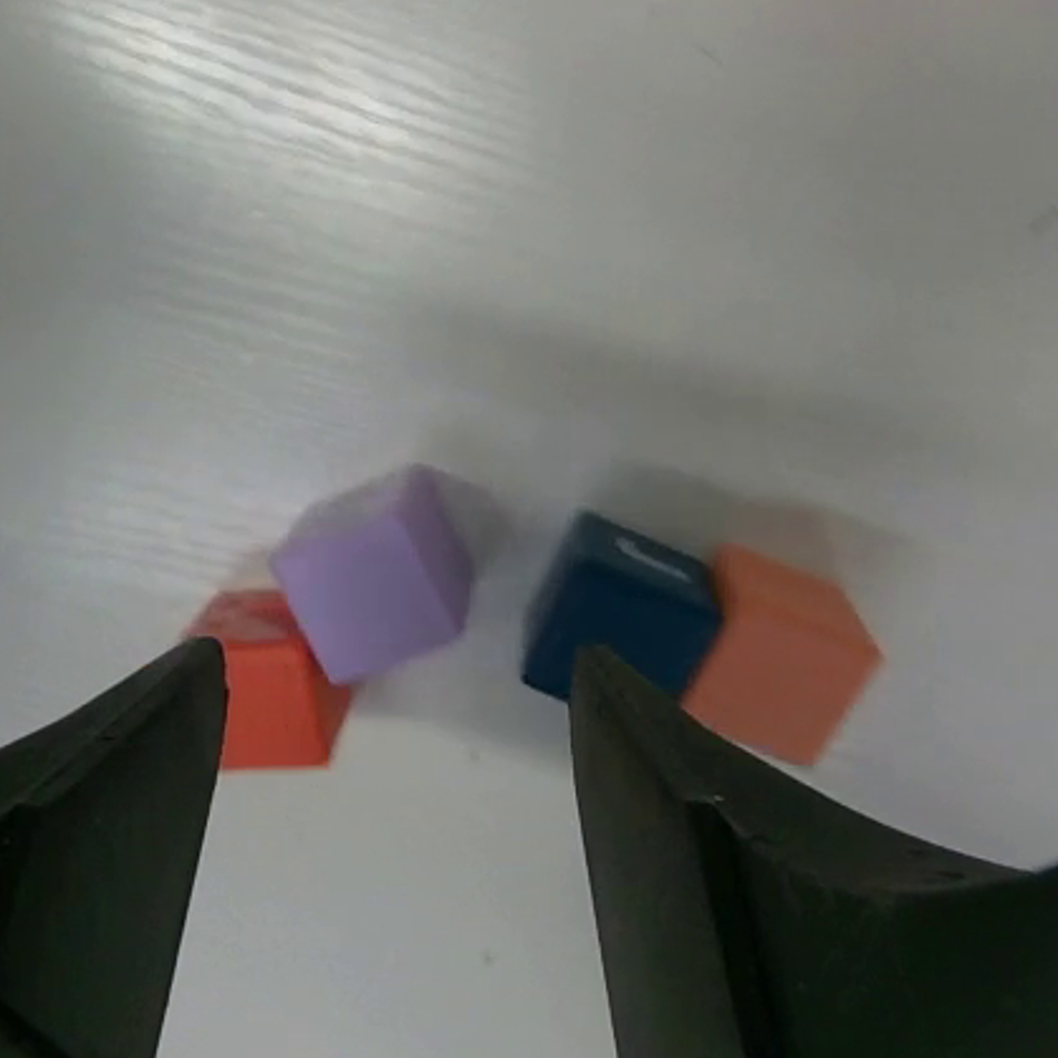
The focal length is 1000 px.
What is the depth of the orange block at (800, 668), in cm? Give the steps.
Real size ≈ 3.0 cm
Endpoints: (718, 634), (860, 693)
Apparent size = √((860 - 718)² + (693 - 634)²) = 154 px
Distance = focal length · real size / apparent size = 1000 · 3.0 / 154 = 19.5 cm
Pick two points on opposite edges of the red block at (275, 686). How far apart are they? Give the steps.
Real size ≈ 4.1 cm
Endpoints: (250, 591), (297, 767)
Apparent size = √((297 - 250)² + (767 - 591)²) = 182 px
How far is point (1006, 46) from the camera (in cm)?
17.2
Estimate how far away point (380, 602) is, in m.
0.194
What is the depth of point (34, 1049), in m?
0.079
